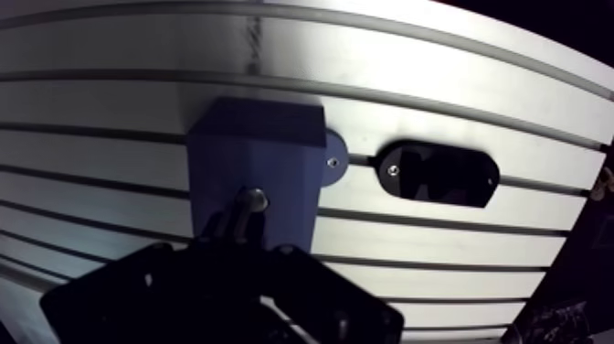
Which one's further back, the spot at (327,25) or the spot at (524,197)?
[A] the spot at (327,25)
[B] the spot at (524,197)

[B] the spot at (524,197)

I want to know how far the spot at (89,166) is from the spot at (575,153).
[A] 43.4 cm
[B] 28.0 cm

[A] 43.4 cm

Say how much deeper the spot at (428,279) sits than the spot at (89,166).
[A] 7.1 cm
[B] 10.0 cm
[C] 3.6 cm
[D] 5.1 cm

[D] 5.1 cm

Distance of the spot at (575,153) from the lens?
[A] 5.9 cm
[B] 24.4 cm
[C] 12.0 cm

[B] 24.4 cm

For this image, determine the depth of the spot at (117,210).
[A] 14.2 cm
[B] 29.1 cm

[B] 29.1 cm

